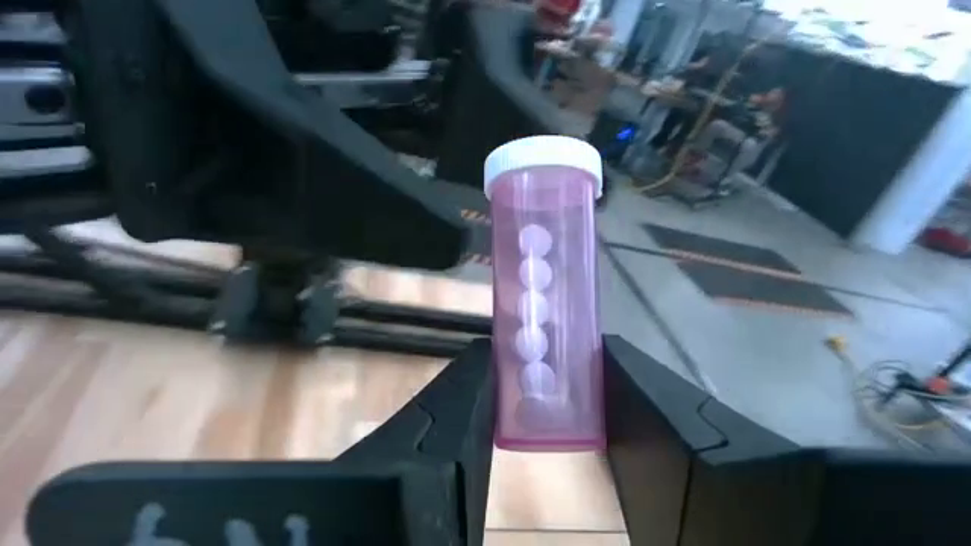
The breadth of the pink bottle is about 0.8 inches.
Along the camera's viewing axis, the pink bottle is 3.9 inches out.
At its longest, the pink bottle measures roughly 2.5 inches.
